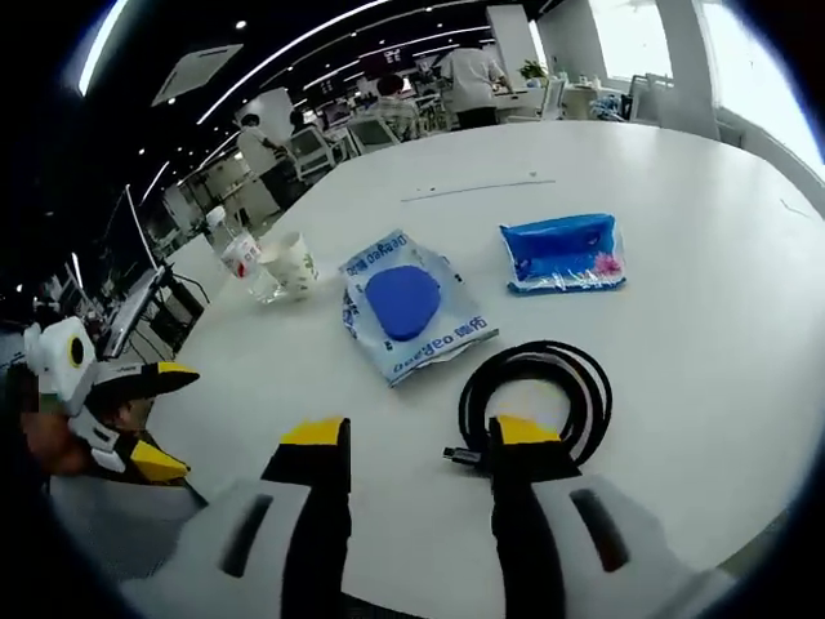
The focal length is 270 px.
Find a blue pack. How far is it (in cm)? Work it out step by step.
Pixel: (410, 315)
Edge pixels: (358, 342), (456, 273)
Size in pixels = sqrt((456 - 358)^2 + (342 - 273)^2) = 120 px
Actual size: about 12.5 cm
Distance from the camera = focal length * actual size / size in pixels = 270 * 12.5 / 120 = 28.1 cm
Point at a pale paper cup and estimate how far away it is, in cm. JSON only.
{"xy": [288, 258], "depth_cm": 32.1}
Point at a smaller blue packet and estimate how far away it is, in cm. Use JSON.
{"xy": [569, 254], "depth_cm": 25.1}
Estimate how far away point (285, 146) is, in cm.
230.6
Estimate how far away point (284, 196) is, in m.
3.13
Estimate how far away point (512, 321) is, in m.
0.24
